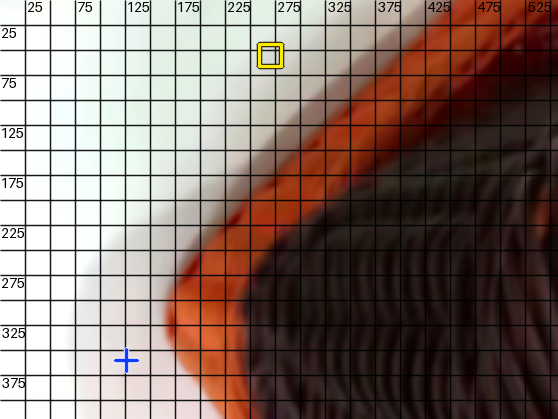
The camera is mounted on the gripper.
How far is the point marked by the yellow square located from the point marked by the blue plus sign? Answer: About 0.129 m
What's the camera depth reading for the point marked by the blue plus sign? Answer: About 0.334 m
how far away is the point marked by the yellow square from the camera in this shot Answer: About 0.351 m
